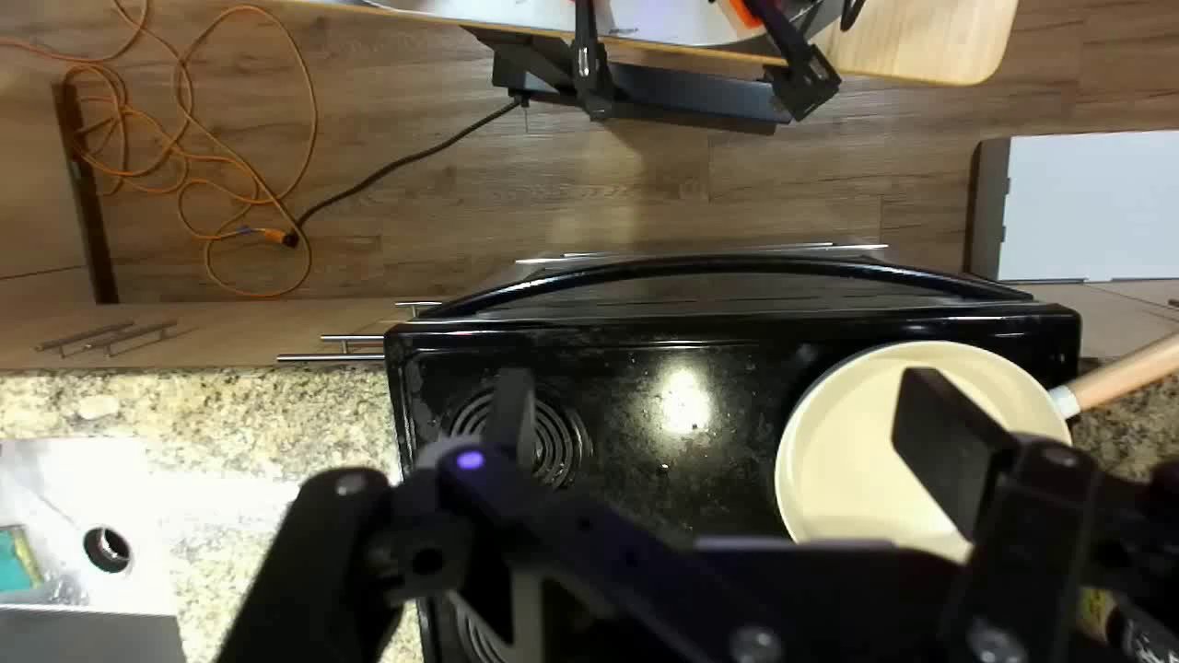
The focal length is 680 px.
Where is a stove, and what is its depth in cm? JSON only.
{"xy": [677, 357], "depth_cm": 75.8}
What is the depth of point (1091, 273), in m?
1.374
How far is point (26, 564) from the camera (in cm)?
107.3
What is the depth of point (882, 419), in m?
0.718
